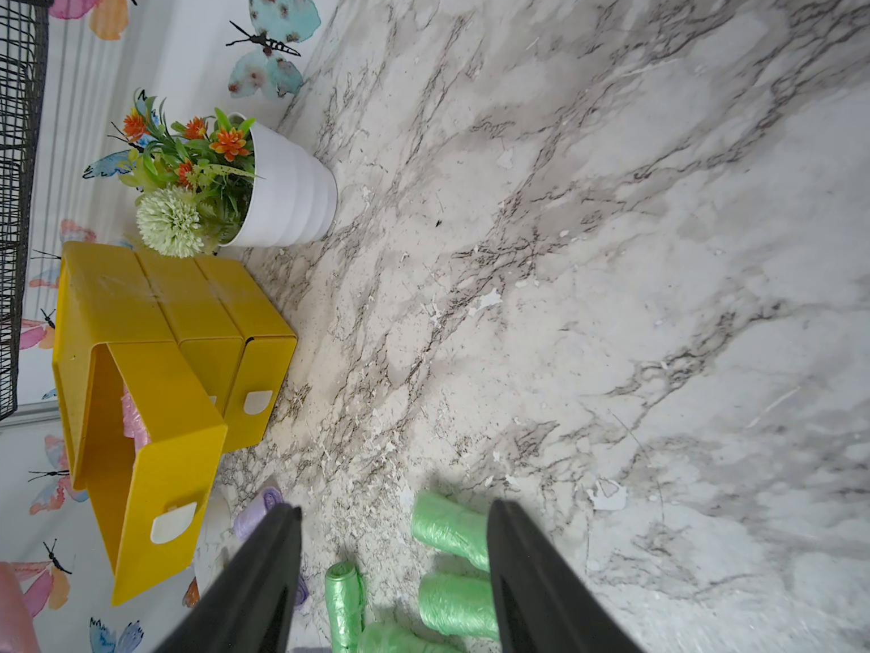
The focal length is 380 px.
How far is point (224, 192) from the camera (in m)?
0.385
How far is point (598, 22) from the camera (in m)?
0.267
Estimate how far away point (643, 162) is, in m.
0.249
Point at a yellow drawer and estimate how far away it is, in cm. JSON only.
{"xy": [149, 489], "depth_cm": 30.5}
